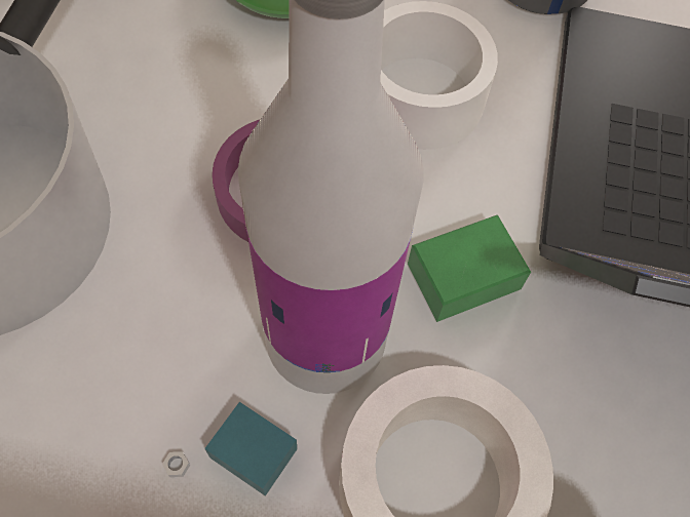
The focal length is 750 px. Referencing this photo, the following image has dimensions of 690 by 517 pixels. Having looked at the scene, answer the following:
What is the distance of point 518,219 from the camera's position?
516mm

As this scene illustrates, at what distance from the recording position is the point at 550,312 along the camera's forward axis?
48.5cm

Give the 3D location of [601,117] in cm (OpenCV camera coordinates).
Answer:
(18.8, -10.4, 54.5)

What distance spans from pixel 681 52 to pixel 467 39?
0.177 metres

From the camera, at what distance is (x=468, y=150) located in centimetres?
54.2

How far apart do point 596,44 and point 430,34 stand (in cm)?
13.3

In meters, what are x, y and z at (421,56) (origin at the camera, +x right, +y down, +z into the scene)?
(0.059, -0.156, 0.579)

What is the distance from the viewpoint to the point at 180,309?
477mm

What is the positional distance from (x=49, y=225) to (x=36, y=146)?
0.133m

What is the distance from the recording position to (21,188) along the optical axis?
50.9cm

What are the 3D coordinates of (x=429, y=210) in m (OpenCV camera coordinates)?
(0.059, -0.033, 0.517)

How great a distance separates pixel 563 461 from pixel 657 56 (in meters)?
0.327

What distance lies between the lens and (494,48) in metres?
0.524

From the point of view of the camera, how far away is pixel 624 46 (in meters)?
0.578

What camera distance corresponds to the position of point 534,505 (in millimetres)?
382

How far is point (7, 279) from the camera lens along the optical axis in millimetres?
419

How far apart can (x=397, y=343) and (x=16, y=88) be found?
29.8 centimetres

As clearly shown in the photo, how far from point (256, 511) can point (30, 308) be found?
0.182 metres
